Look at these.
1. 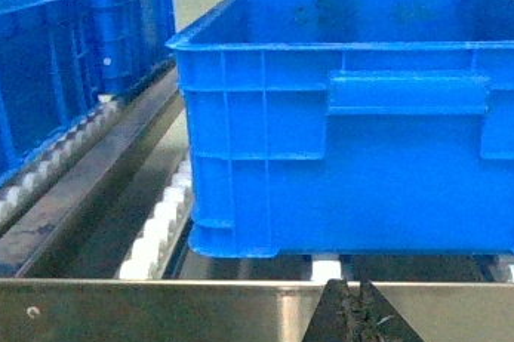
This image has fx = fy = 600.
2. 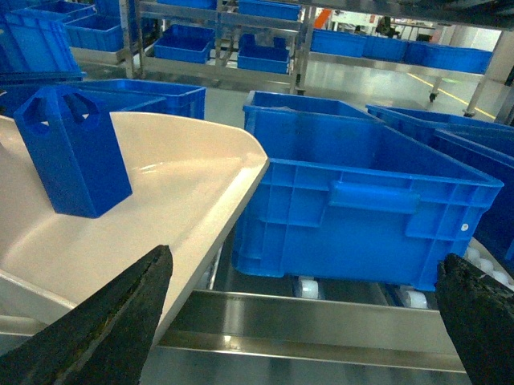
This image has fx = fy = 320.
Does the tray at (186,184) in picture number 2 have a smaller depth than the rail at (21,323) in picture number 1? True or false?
true

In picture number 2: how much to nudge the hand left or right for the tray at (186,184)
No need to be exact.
left 3 in

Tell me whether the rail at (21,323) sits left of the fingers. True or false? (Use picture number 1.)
true

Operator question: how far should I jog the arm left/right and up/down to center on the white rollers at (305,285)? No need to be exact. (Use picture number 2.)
right 2 in and down 10 in

